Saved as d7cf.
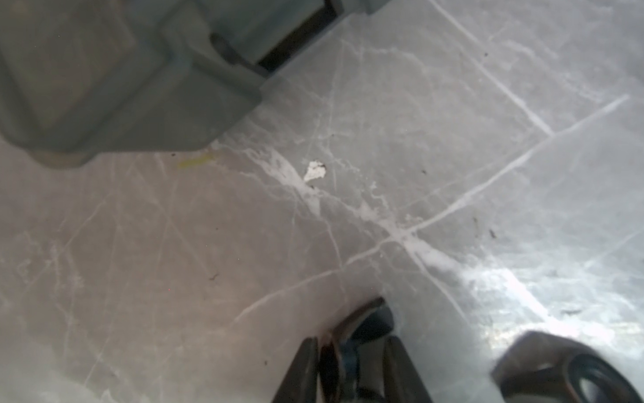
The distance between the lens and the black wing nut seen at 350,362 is 4in.
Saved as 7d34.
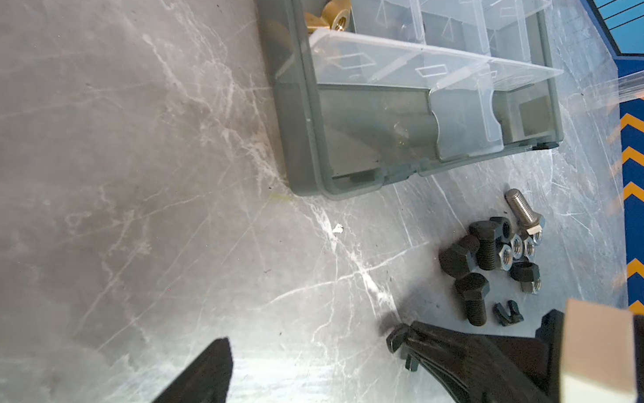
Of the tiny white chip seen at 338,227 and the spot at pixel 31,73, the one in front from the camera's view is the spot at pixel 31,73.
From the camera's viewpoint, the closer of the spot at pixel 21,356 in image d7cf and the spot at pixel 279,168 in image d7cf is the spot at pixel 279,168 in image d7cf.
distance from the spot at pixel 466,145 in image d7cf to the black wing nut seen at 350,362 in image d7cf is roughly 3in
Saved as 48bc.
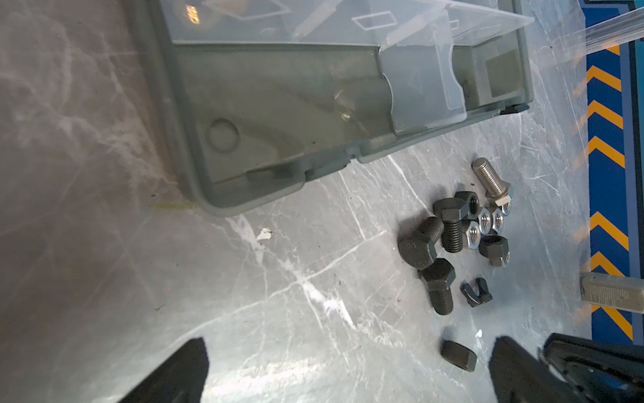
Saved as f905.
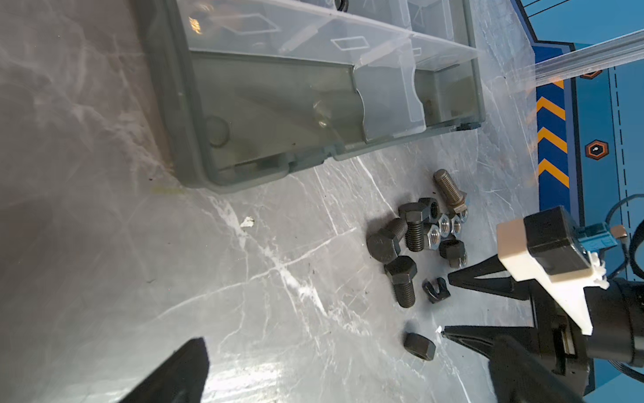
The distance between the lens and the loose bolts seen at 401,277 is 10in.
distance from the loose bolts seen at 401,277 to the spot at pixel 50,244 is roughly 8in
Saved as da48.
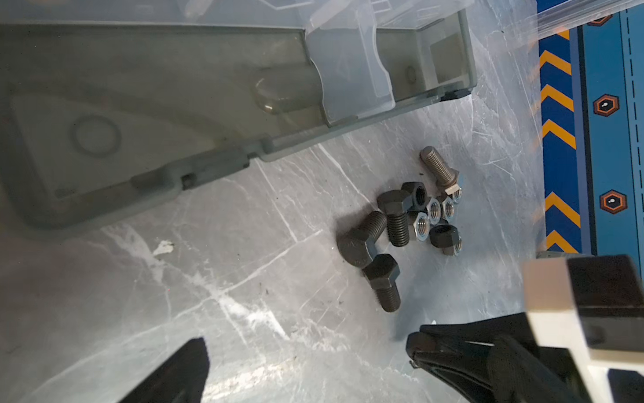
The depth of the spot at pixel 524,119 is 20in.
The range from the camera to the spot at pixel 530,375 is 3in.
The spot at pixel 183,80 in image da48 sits 6in from the camera.
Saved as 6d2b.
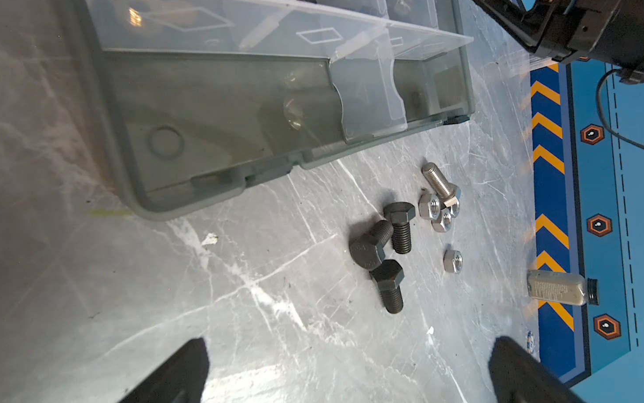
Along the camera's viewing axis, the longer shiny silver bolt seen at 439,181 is 12in out.
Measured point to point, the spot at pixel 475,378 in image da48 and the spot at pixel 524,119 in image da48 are 19in apart.
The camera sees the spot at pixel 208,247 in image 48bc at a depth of 6in.
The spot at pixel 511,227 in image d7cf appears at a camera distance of 3in.
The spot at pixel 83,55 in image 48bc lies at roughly 5in from the camera.
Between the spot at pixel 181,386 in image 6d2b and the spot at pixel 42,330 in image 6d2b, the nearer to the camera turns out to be the spot at pixel 181,386 in image 6d2b.
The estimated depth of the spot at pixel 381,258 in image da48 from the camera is 9in.
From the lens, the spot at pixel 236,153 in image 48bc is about 6in away.
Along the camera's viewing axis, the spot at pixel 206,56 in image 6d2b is 6in out.
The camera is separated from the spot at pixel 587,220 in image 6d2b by 24in.
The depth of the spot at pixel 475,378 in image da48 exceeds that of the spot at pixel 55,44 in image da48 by 3in.
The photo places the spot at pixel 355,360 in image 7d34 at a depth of 8in.
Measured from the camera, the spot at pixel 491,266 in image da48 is 15in away.
